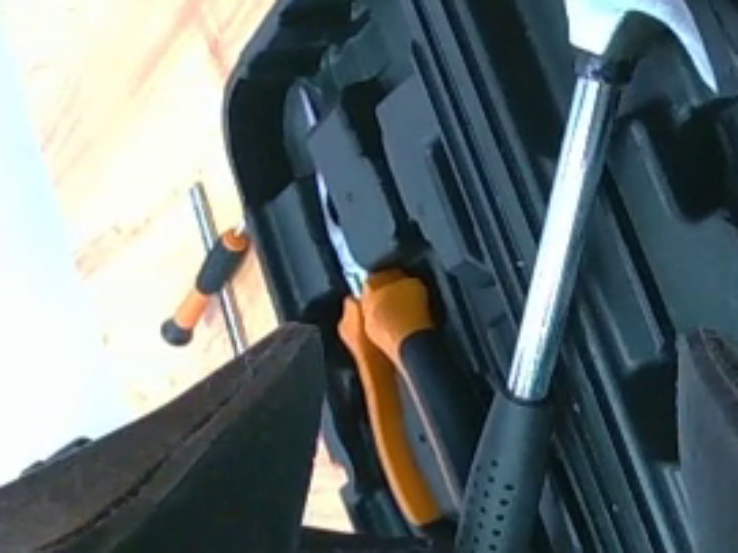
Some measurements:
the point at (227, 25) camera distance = 0.45 m.
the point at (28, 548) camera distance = 0.08 m.
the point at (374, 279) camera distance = 0.34 m.
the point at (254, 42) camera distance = 0.35 m.
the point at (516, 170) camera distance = 0.25 m.
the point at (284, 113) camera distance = 0.39 m.
